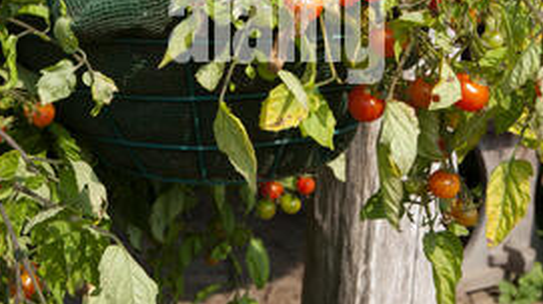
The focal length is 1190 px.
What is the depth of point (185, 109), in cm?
110.6
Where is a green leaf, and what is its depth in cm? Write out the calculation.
Location: (507, 199)
Edge pixels: (493, 245), (517, 161)
Size in pixels = √((517 - 493)² + (245 - 161)²) = 87 px
Physical size ≈ 7.9 cm
Depth = focal length × physical size / size in pixels = 1190 × 7.9 / 87 = 108.1 cm
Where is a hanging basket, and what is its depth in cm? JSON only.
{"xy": [163, 97], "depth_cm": 110.2}
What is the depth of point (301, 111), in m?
1.003
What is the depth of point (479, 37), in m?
1.081
